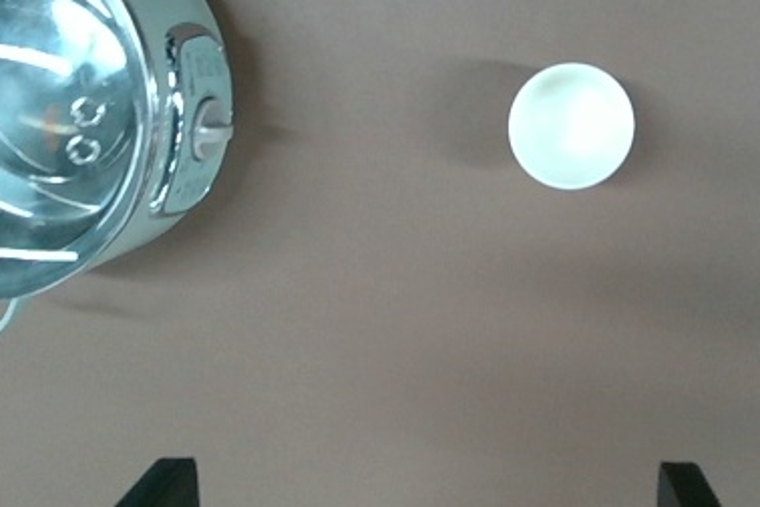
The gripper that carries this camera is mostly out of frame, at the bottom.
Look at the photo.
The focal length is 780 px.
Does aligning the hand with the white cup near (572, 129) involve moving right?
Yes

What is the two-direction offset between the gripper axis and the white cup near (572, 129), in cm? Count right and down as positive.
(7, -8)

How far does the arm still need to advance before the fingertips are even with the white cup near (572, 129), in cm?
34

